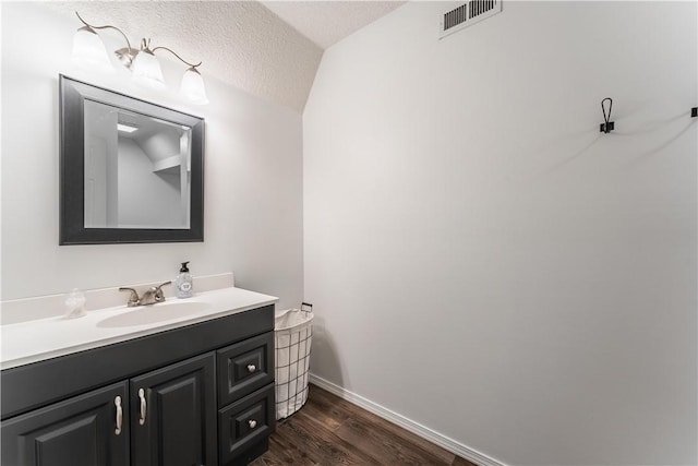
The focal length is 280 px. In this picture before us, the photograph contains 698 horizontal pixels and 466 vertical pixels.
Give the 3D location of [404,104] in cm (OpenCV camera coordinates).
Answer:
(33, -77, 166)

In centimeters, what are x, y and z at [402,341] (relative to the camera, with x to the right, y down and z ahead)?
(33, 67, 171)

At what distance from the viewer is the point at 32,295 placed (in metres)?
1.15

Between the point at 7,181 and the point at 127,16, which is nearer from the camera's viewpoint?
the point at 7,181

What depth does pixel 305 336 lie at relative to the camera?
1.89 m

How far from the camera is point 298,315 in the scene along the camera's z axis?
2.13 meters

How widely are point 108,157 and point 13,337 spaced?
0.81m

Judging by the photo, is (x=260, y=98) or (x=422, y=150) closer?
(x=422, y=150)

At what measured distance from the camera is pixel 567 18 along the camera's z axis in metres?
1.17

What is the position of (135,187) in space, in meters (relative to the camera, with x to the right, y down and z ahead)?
(-1.10, -0.24, 1.42)

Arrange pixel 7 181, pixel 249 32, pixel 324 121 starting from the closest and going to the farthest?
pixel 7 181
pixel 249 32
pixel 324 121

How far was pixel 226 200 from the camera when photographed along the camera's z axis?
179 centimetres

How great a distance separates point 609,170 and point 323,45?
1.90 meters

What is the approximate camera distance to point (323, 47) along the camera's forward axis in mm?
2045

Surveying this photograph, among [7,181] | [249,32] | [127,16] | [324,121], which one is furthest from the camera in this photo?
[324,121]

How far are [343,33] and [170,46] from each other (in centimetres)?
107

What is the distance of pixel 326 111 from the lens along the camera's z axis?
207 cm

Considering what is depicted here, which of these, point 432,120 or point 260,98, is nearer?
point 432,120

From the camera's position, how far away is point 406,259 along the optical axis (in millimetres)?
1682

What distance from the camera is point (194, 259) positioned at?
64.6 inches

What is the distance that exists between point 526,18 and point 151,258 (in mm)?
2187

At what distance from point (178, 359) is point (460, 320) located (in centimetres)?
135

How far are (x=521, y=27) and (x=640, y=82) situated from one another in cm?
54
